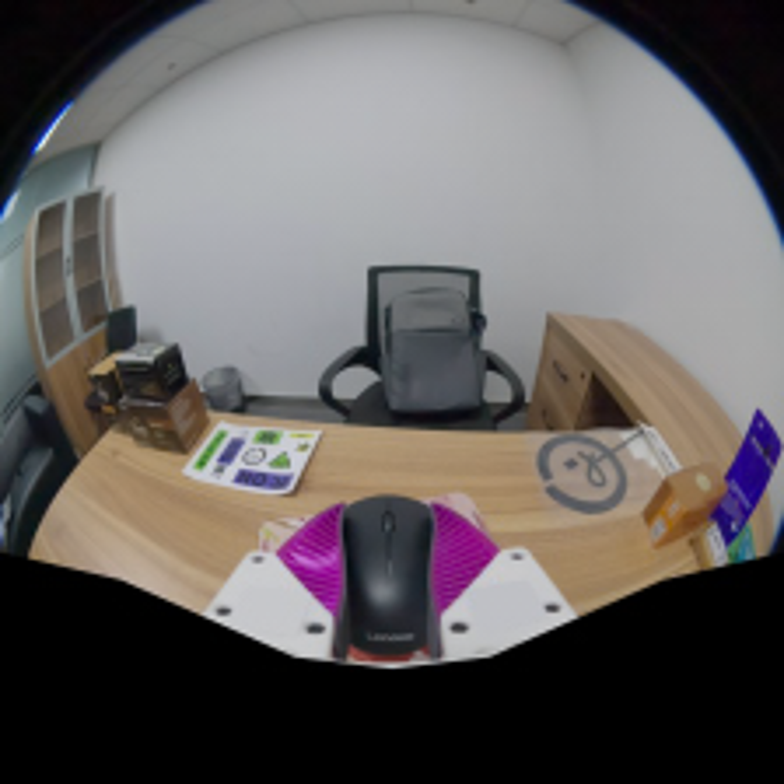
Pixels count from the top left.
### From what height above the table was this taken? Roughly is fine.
Around 302 millimeters

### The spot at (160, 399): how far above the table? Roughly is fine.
Around 105 millimeters

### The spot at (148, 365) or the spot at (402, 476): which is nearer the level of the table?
The spot at (402, 476)

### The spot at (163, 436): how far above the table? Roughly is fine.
Around 37 millimeters

